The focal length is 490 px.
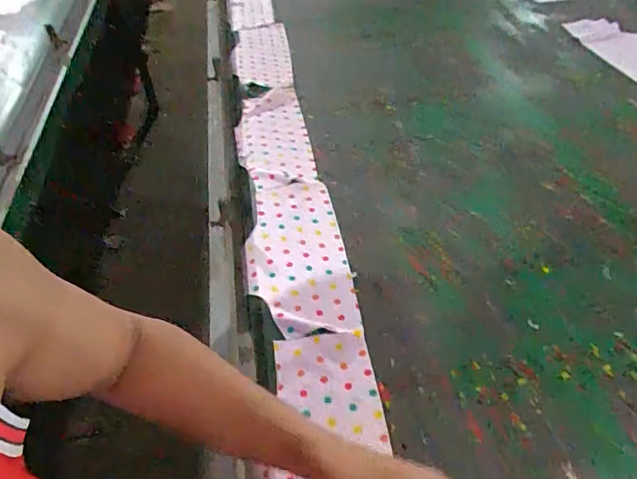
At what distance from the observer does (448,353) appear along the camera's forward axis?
2.140 feet

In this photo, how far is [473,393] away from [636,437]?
183mm

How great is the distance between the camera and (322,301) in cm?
70.5

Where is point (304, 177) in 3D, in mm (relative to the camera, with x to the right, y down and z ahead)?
(-25, -113, 899)

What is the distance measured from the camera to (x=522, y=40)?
5.611 ft

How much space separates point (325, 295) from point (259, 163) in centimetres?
34.3

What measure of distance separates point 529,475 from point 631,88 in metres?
1.132

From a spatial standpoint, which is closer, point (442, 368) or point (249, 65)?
point (442, 368)

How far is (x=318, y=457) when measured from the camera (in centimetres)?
37.6

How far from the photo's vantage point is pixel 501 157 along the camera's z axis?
1081mm

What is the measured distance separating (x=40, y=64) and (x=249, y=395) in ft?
3.870

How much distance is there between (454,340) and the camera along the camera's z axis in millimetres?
661

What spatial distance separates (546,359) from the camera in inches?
24.99

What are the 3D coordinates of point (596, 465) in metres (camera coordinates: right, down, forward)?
(0.307, 0.250, 0.545)

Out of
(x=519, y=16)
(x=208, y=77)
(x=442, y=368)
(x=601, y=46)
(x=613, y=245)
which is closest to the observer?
(x=442, y=368)

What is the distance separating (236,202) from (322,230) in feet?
0.568

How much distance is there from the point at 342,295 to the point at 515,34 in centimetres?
135.2

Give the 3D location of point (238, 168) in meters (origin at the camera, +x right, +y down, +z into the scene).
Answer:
(-0.150, -0.134, 0.931)

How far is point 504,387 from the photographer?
61.8 cm

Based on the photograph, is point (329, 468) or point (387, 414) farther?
point (387, 414)

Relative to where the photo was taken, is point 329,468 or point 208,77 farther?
point 208,77

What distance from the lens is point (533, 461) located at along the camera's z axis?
1.816ft

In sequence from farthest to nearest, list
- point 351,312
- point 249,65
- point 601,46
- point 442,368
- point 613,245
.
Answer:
point 601,46 > point 249,65 > point 613,245 > point 351,312 > point 442,368
